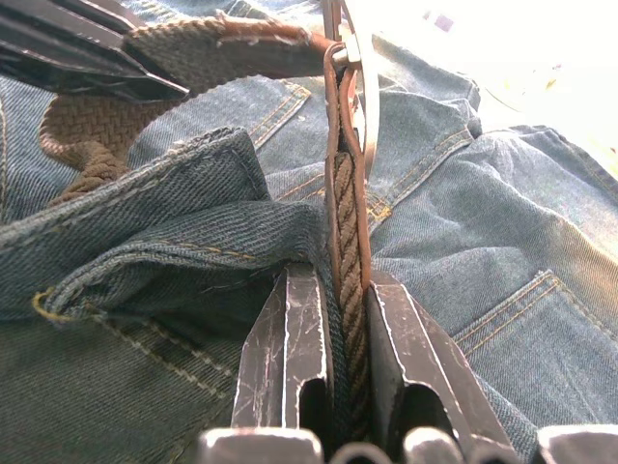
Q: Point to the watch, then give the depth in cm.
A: Watch not visible.
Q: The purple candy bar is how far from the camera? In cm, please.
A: Purple candy bar not found.
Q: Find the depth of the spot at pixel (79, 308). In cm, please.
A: 7.8 centimeters.
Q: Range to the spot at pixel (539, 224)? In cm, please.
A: 24.4 centimeters.
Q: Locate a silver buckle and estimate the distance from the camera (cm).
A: (352, 59), 8.7 centimeters
